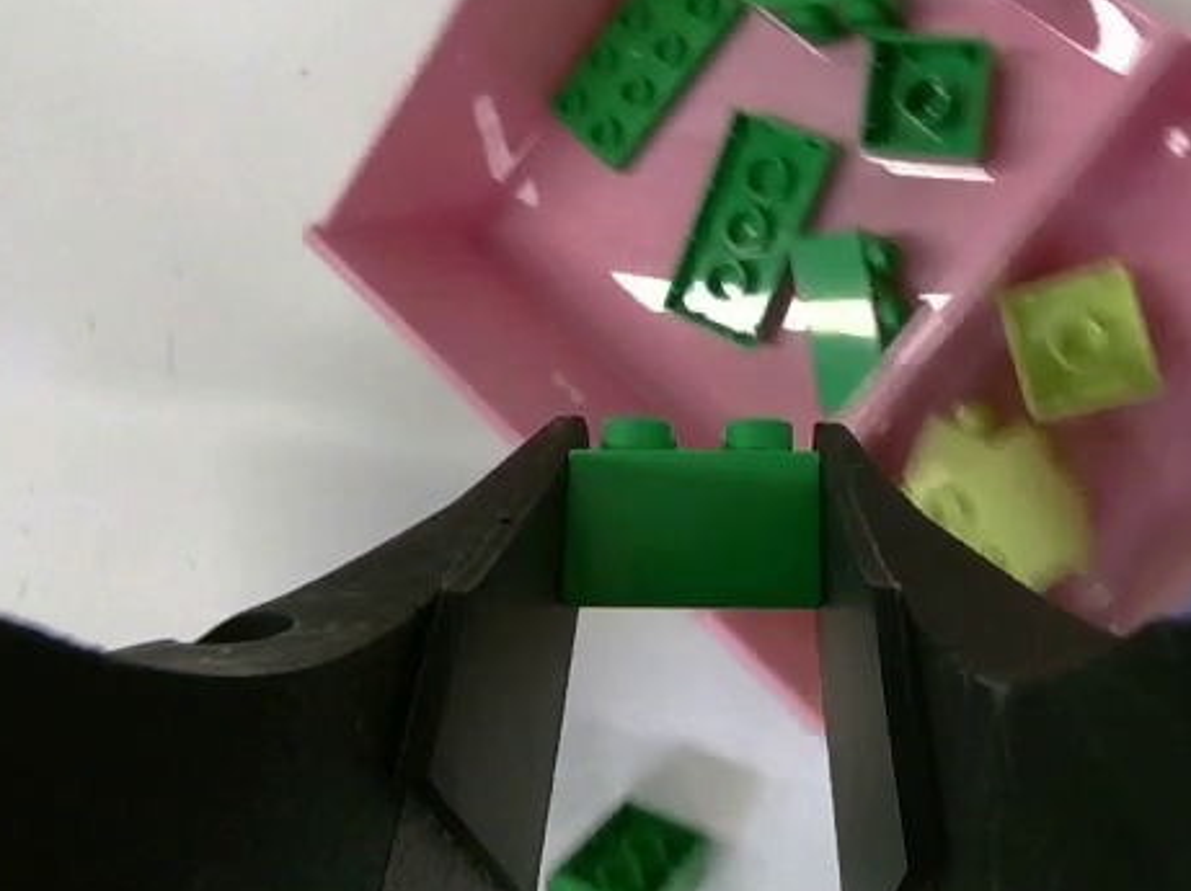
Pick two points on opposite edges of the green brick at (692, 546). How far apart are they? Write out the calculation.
Real size ≈ 1.9 cm
Edge pixels: (692, 450), (692, 605)
Size in the image = 605 - 450 = 155 px
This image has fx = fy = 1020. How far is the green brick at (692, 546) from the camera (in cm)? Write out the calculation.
Depth = focal length · real size / size in the image = 1020 · 1.9 / 155 = 12.5 cm
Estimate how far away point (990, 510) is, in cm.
23.1
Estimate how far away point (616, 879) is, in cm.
28.7
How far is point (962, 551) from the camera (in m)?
0.096
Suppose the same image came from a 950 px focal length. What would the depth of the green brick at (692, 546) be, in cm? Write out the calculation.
Depth = focal length · real size / size in the image = 950 · 1.9 / 155 = 11.6 cm
